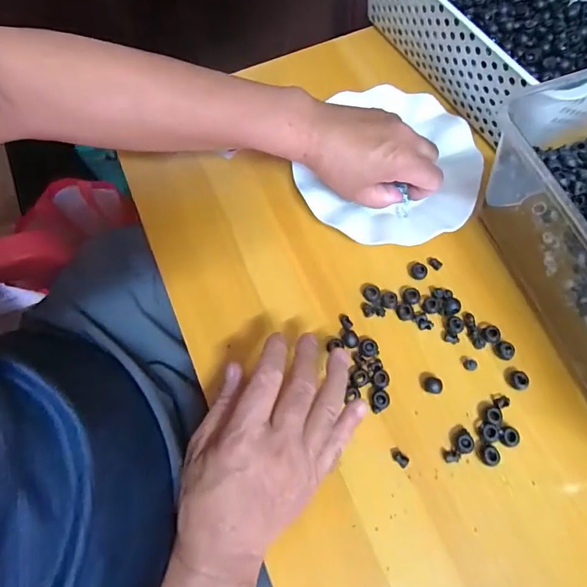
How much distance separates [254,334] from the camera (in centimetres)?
40.5

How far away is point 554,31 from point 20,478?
1.939 ft

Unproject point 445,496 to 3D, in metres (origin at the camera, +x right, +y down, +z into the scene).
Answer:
(0.118, 0.153, 0.355)

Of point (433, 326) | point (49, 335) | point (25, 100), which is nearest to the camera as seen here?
point (25, 100)

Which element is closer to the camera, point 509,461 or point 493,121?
point 509,461

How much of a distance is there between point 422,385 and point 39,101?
35.7 centimetres

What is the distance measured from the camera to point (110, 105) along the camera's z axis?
0.32 meters

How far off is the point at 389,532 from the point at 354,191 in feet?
0.88

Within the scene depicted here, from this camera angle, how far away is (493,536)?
345 millimetres

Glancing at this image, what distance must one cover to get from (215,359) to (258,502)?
0.426 ft

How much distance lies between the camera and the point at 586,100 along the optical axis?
0.38 metres

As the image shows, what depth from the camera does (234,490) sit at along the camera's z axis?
1.002ft

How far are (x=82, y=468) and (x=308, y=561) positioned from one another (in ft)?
0.56

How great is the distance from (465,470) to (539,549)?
0.232ft

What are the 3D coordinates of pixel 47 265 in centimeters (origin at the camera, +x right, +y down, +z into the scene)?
(-25.3, -3.3, 49.0)

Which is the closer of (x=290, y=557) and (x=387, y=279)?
(x=290, y=557)

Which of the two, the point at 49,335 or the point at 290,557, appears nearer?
the point at 290,557

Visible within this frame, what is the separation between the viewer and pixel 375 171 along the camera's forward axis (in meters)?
0.36

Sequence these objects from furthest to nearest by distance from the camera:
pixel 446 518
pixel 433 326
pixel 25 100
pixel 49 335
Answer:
pixel 49 335, pixel 433 326, pixel 446 518, pixel 25 100

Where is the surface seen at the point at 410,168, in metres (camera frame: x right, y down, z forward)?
(0.098, -0.105, 0.358)

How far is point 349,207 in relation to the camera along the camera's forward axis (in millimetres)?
432

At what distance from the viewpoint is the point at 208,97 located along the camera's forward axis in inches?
13.22

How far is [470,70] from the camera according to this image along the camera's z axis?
0.41 meters
